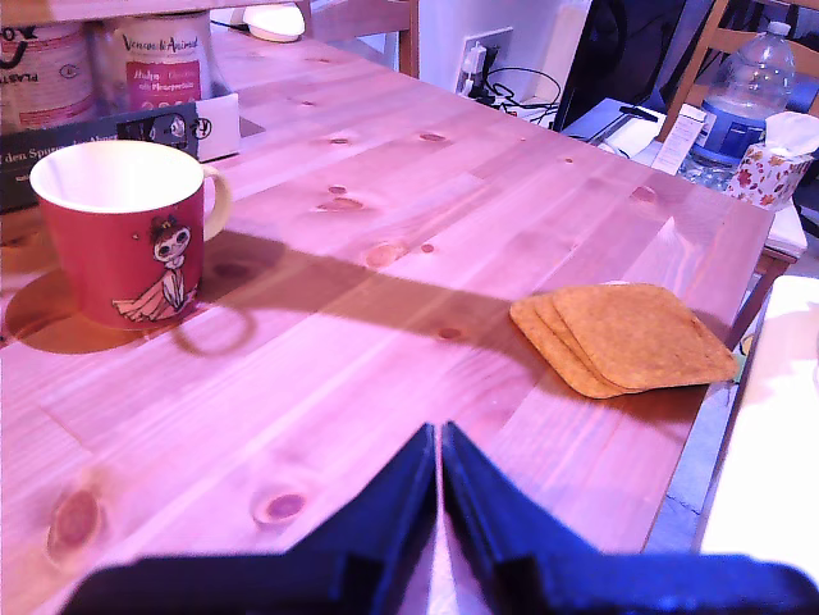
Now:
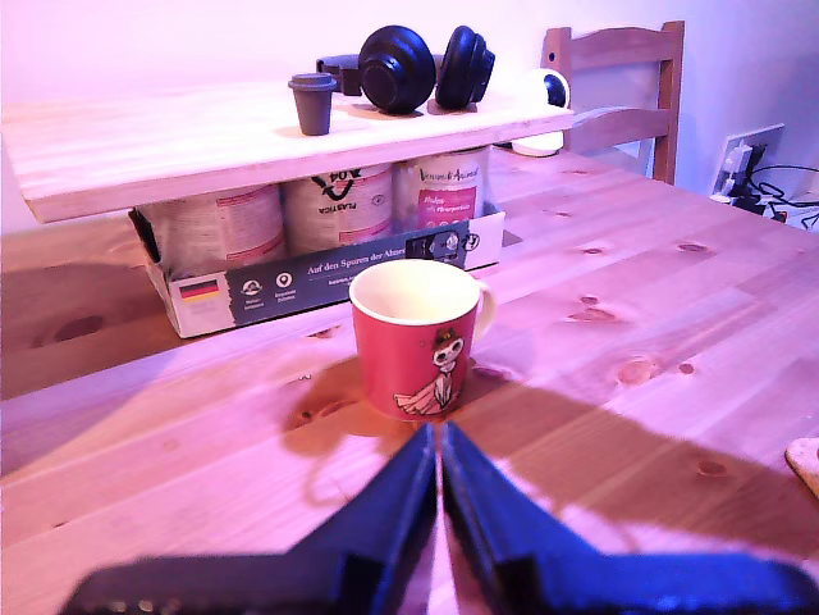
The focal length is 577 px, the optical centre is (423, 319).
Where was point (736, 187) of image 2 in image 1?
[474, 88]
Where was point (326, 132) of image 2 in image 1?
out of view
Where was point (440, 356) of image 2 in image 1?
[163, 250]
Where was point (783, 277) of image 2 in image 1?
[508, 163]
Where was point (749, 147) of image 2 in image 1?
[484, 49]
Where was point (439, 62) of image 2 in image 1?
out of view
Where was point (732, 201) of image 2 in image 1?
[470, 100]
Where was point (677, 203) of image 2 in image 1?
[419, 94]
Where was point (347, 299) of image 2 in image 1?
hidden
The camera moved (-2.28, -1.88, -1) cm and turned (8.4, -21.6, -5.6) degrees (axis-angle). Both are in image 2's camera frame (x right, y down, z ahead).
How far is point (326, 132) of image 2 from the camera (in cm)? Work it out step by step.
In image 1: out of view, so can't triangulate
Depth by eye ≈ 45.9 cm
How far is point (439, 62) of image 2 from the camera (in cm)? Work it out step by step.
In image 1: out of view, so can't triangulate
Depth by eye ≈ 53.7 cm
